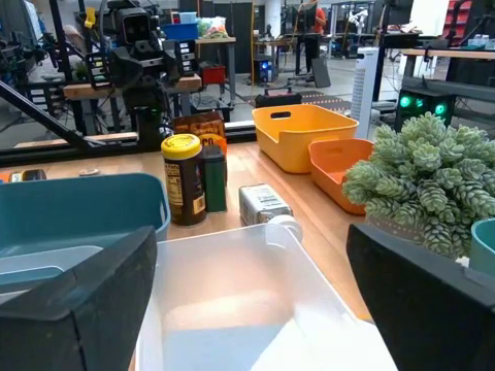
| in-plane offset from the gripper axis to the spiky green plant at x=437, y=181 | Right 17.6 centimeters / down 3.9 centimeters. |
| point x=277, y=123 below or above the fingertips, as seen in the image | Above. |
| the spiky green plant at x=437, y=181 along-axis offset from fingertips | 17.1 centimeters. |
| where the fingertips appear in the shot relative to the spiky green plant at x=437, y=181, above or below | Below. |
